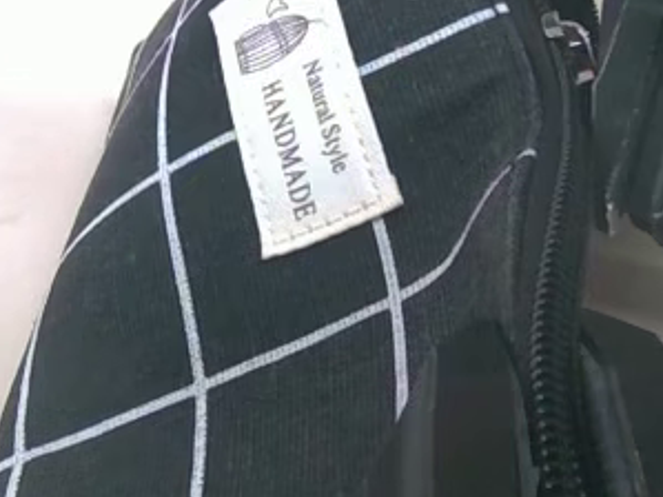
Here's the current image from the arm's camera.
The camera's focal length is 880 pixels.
Q1. Of the two, the zipper slider and the point at (229, 9), which one is farther back?
A1. the point at (229, 9)

